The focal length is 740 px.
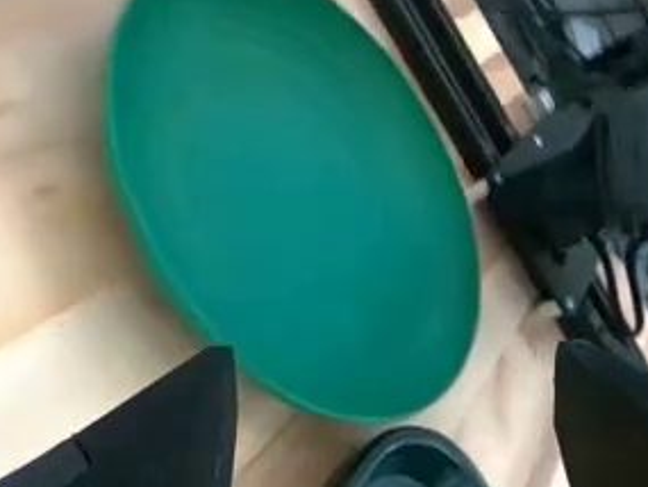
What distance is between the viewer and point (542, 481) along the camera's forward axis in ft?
1.587

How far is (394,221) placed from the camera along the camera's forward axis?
448mm

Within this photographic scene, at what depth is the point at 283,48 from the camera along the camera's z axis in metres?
0.429

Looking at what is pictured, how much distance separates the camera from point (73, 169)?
11.98 inches

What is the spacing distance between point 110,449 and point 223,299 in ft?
0.860

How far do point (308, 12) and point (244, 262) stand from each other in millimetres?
167

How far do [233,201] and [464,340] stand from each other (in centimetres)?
15.2

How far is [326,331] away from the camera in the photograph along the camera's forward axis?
1.224 ft

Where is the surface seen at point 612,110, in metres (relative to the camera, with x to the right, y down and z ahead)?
(0.132, -0.061, 0.336)

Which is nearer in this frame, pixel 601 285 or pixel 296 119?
pixel 296 119

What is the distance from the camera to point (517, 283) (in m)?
0.555

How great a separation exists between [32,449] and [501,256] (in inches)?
15.19

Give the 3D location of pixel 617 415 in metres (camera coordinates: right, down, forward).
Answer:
(0.034, 0.020, 0.085)

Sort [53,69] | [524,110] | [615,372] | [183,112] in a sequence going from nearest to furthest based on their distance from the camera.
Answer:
[615,372]
[53,69]
[183,112]
[524,110]

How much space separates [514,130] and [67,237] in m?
0.432

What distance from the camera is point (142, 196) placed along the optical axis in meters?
0.313

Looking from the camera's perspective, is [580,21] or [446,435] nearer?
[446,435]

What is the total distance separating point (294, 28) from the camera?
43.2 centimetres

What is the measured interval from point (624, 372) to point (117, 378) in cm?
22.8

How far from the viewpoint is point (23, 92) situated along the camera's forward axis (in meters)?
0.300

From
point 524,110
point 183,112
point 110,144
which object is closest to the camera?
point 110,144

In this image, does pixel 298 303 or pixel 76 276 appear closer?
pixel 76 276

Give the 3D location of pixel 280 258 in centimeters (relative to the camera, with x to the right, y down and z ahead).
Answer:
(-2.2, 0.7, 37.1)
